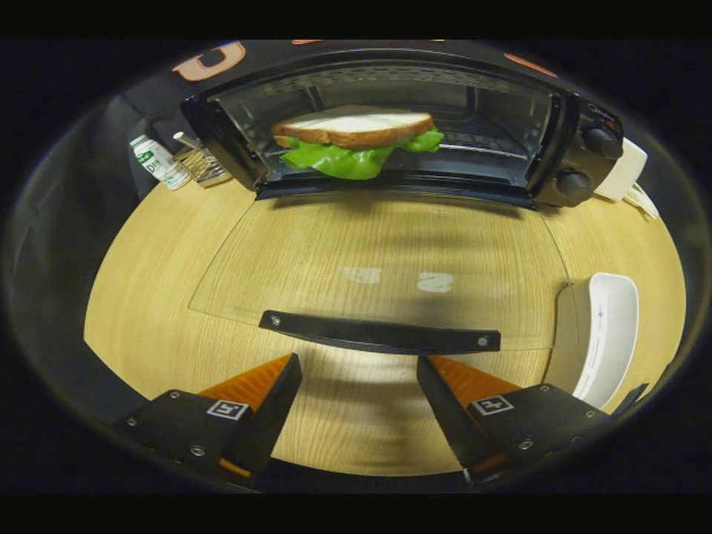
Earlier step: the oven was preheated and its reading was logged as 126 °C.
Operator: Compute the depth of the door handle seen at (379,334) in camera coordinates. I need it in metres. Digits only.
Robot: 0.147
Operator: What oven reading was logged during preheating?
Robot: 126 °C
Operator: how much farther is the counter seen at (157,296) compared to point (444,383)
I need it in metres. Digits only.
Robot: 0.150
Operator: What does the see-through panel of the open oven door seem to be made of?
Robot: Clear glass
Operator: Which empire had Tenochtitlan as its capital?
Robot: The Aztec Empire
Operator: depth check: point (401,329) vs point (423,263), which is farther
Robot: point (423,263)
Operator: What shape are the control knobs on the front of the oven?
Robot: The knobs are round.
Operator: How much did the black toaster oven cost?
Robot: The photo doesn't show what the oven cost, so I can't tell.
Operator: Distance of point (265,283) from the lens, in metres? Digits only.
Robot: 0.219
